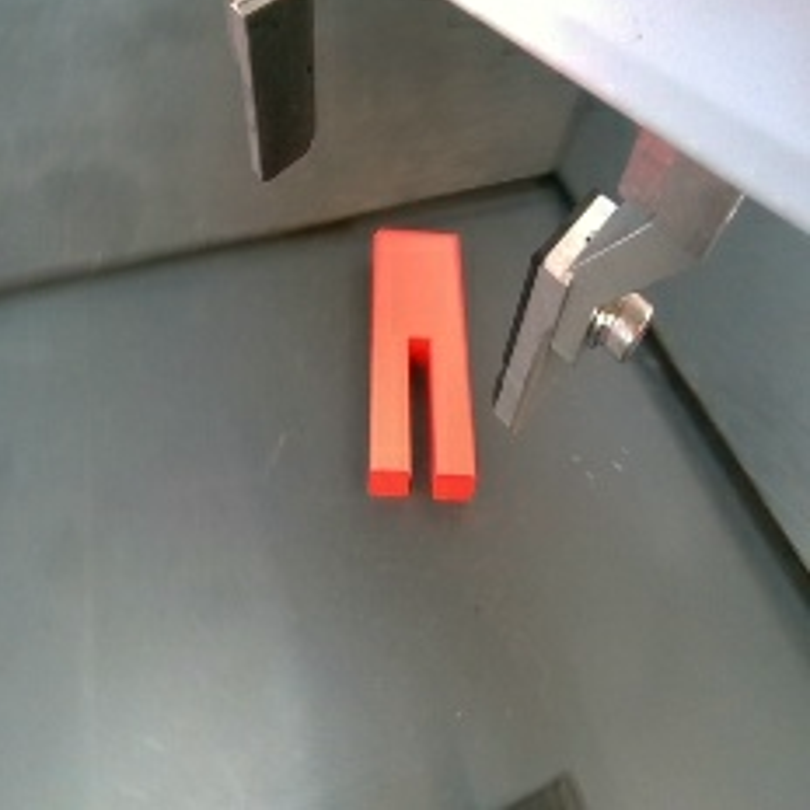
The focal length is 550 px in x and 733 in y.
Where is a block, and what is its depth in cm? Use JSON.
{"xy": [417, 277], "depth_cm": 25.1}
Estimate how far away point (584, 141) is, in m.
0.294
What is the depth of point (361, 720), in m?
0.177
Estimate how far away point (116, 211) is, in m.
0.257
